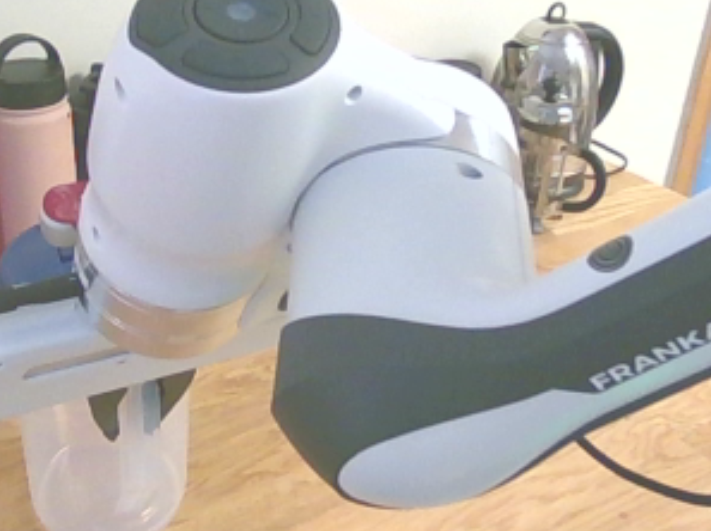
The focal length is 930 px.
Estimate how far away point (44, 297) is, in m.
0.410
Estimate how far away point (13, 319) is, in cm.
41.5
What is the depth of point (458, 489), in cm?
31.8
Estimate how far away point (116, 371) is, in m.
0.467
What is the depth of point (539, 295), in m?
0.297
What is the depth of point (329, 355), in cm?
31.4
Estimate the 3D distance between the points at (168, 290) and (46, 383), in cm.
11.5
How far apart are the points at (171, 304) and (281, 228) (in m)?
0.059
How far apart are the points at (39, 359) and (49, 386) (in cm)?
3.2
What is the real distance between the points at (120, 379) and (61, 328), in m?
0.066
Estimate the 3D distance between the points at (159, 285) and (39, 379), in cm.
10.9
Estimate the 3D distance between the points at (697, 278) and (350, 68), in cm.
13.0
